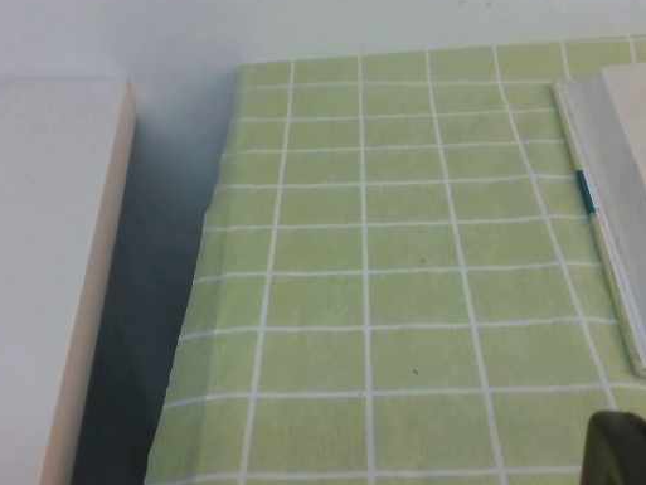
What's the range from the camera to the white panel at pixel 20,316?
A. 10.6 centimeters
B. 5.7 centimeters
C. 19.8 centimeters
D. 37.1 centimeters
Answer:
D.
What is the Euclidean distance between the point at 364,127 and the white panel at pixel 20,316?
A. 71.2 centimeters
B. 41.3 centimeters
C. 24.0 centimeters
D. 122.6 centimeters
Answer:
C.
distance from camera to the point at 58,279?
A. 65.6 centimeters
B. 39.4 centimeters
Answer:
B.
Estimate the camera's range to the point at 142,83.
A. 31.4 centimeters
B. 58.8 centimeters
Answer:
B.
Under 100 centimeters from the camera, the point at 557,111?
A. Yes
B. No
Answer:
A.
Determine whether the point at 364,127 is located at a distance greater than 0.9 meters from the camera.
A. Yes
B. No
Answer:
B.
